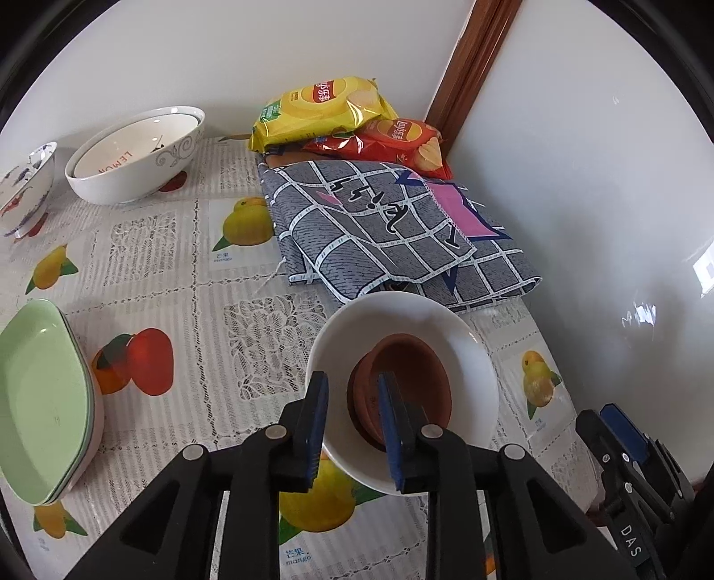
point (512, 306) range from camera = 11.4 in
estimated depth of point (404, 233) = 10.0 in
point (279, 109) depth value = 10.7 in
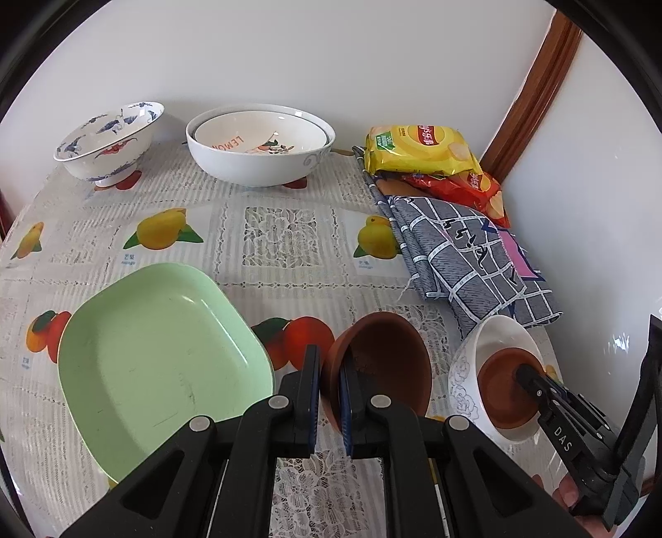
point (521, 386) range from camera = 6.4 in
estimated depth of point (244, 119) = 12.5 in
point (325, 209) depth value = 11.6 in
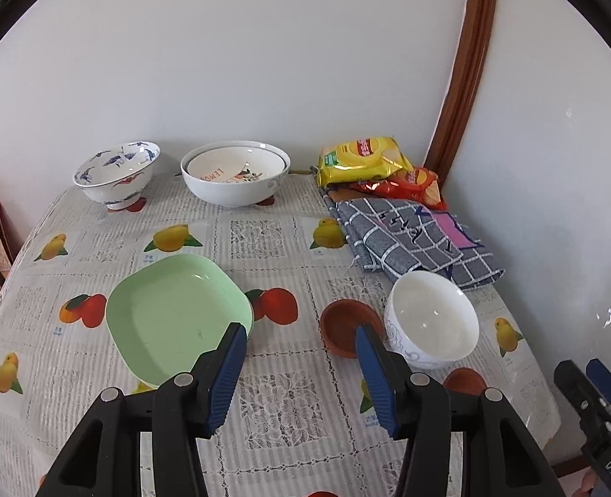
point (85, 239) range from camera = 12.8 in
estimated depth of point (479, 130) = 20.0 in
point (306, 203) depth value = 18.9 in
